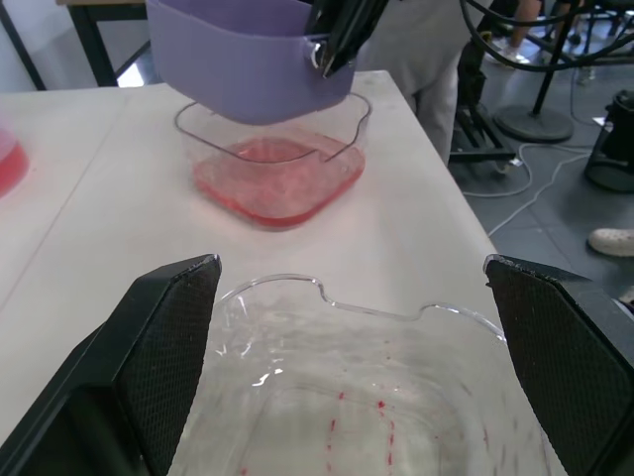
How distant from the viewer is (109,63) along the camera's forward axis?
3.296 feet

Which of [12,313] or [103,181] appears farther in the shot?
[103,181]

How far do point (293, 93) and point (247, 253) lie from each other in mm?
131

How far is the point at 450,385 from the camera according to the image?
0.234 metres

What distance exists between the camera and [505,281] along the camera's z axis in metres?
0.092

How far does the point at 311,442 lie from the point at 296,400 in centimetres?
2.6

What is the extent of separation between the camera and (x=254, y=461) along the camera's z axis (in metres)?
0.205

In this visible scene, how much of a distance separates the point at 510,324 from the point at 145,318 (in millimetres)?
78

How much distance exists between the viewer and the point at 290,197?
1.070ft

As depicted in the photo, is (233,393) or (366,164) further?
(366,164)

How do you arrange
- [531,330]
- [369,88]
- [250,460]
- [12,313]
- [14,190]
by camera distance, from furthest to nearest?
[369,88]
[14,190]
[12,313]
[250,460]
[531,330]

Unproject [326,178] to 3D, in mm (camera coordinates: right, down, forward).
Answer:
(7, -54, 346)

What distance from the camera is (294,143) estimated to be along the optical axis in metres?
0.432

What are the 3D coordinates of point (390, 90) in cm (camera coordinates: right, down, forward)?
(10.4, -21.3, 55.8)

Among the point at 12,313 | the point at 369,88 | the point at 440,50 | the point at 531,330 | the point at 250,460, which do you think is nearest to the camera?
the point at 531,330

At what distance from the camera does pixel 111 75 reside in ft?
3.348

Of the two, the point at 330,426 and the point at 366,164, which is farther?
the point at 366,164

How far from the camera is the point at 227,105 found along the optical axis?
278 millimetres

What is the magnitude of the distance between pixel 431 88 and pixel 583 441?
3.260 feet

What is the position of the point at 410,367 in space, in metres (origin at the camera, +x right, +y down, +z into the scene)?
(0.058, 0.080, 0.243)

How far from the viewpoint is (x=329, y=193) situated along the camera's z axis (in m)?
0.364

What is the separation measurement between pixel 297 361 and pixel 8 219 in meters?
0.324

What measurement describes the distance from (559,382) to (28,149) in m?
0.580
